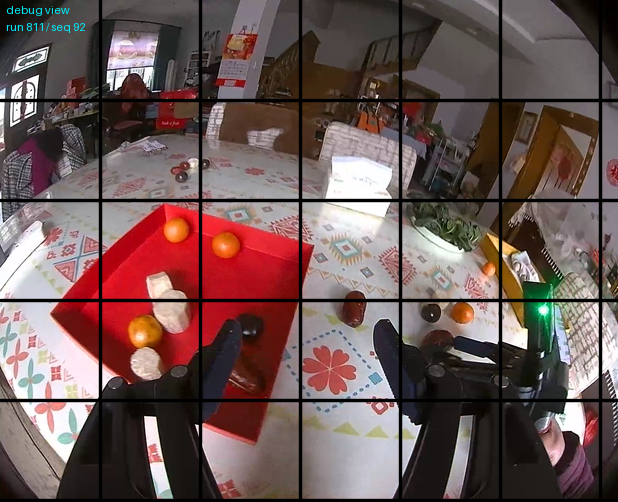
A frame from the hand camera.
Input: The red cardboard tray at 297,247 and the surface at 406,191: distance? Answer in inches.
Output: 22.3 inches
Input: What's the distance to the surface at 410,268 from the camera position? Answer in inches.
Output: 14.8 inches
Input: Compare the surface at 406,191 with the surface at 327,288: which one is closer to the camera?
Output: The surface at 327,288
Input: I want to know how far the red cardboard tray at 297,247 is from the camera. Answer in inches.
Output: 12.0 inches
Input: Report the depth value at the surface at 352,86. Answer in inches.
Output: 125.9 inches
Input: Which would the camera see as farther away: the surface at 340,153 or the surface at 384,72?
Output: The surface at 384,72
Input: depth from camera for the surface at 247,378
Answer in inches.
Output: 6.6 inches
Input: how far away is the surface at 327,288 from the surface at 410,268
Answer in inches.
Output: 6.6 inches
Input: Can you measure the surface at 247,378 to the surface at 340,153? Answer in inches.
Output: 36.3 inches
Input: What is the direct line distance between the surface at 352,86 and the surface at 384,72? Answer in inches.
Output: 37.8 inches
